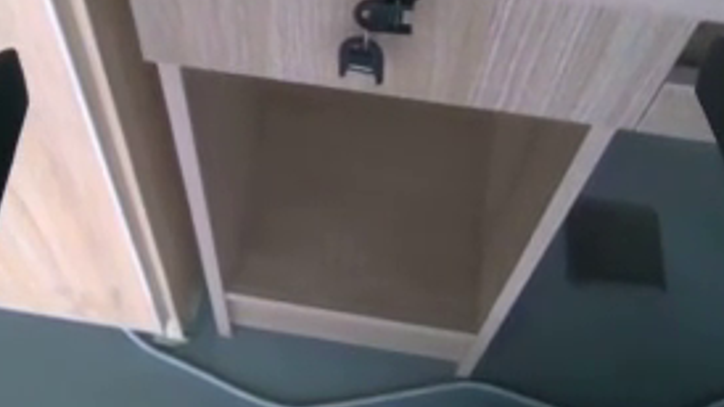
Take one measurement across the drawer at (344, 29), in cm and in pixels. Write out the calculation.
True span: about 26.8 cm
Edges: (134, 0), (665, 75)
Span in pixels = sqrt((665 - 134)^2 + (75 - 0)^2) = 536 px
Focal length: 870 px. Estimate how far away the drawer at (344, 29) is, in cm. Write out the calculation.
Distance from the camera = focal length * true span / span in pixels = 870 * 26.8 / 536 = 43.5 cm
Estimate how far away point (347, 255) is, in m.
0.85
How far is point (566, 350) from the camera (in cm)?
92.1
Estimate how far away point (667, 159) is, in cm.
104.7
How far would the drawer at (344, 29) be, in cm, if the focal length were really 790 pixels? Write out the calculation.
Distance from the camera = focal length * true span / span in pixels = 790 * 26.8 / 536 = 39.5 cm
